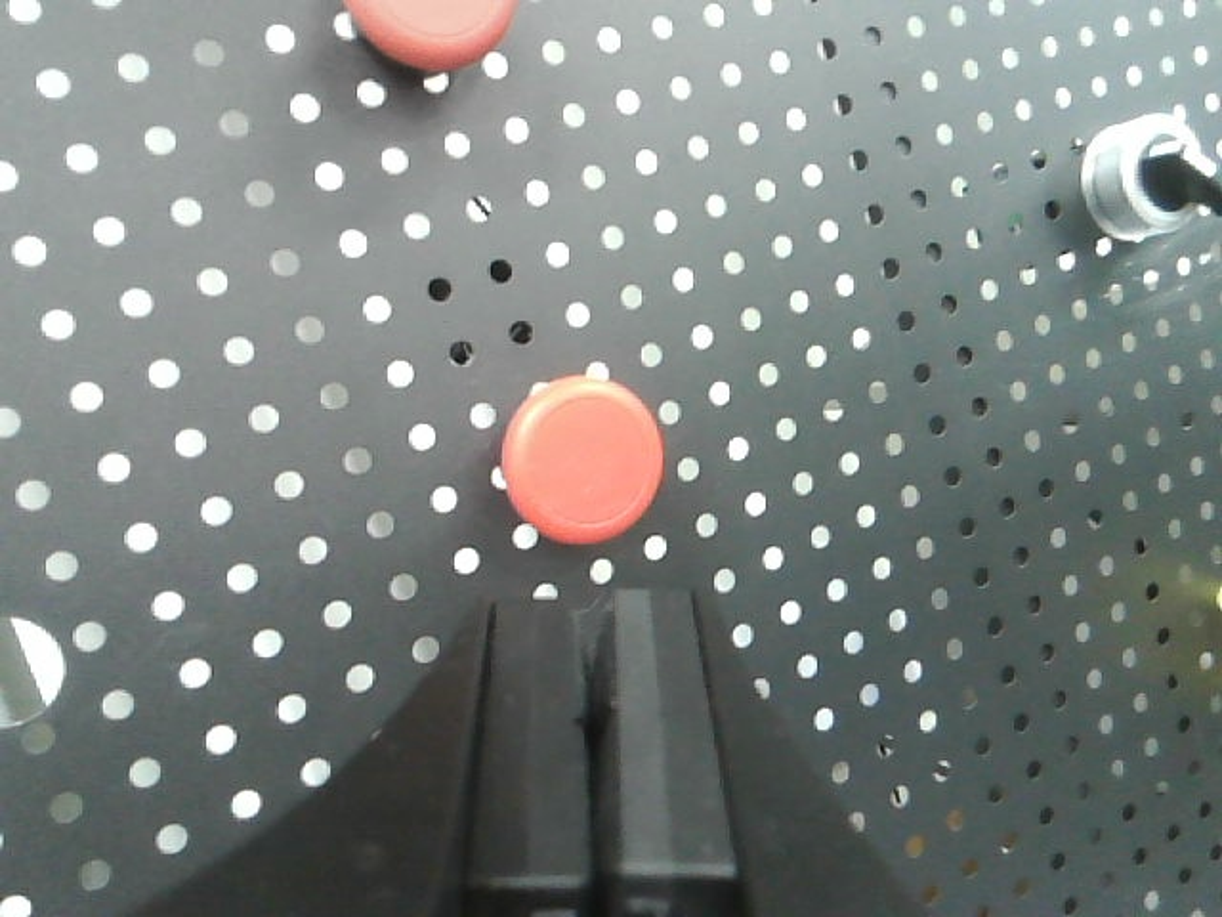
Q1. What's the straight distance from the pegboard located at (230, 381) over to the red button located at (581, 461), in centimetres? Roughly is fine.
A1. 8

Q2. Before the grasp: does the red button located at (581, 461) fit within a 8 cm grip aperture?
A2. Yes.

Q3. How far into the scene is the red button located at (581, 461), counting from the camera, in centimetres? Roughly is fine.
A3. 22

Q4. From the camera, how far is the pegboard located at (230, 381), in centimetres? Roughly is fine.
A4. 22

